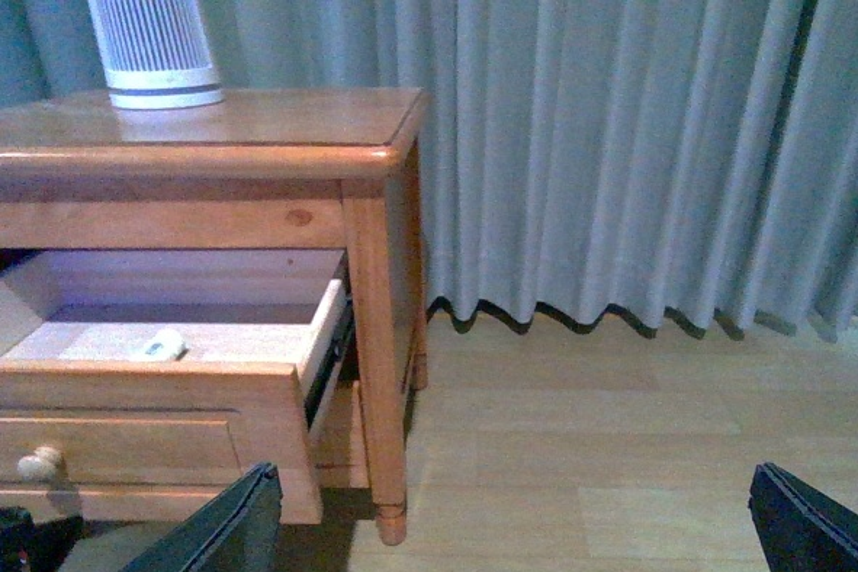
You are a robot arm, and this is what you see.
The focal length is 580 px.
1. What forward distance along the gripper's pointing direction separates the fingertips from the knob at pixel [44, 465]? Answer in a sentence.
I'd say 22.5 cm.
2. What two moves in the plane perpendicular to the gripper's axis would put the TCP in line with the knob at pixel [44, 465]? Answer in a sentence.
Move 29.7 cm to the left and 19.2 cm down.
